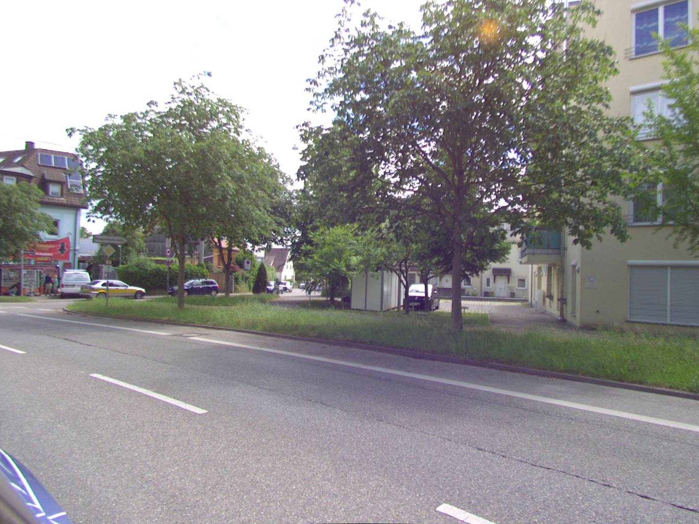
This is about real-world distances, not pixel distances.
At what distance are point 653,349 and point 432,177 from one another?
7233mm

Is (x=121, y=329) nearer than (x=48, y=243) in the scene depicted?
Yes

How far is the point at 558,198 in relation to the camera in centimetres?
955

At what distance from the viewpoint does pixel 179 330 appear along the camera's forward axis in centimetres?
1309

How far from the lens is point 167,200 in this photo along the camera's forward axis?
18.0 m

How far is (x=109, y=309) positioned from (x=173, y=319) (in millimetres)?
5003

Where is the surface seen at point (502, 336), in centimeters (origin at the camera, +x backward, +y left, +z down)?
(-966, -343, 162)

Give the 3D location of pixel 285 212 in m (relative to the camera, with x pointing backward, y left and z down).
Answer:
(-28.32, 4.10, -3.12)

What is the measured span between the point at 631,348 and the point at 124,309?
60.0 feet

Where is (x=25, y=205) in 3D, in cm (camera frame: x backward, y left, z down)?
(-2972, 2136, -361)

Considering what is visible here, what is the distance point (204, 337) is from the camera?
451 inches

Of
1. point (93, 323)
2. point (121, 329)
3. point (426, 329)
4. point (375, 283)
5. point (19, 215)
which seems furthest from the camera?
point (19, 215)

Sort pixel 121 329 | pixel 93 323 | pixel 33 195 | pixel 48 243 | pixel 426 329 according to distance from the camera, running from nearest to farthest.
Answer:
pixel 426 329 → pixel 121 329 → pixel 93 323 → pixel 33 195 → pixel 48 243

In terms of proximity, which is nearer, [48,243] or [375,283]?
[375,283]

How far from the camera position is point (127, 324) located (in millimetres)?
14999

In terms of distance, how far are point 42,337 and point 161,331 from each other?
2.83 m

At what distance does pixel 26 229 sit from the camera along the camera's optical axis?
29.4 metres

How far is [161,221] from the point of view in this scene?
69.3 ft

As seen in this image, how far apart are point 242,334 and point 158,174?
6.68m

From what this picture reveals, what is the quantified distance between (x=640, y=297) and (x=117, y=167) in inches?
732

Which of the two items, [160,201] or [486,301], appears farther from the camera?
[486,301]

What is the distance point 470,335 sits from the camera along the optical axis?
983cm

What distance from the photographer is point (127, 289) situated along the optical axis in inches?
1267
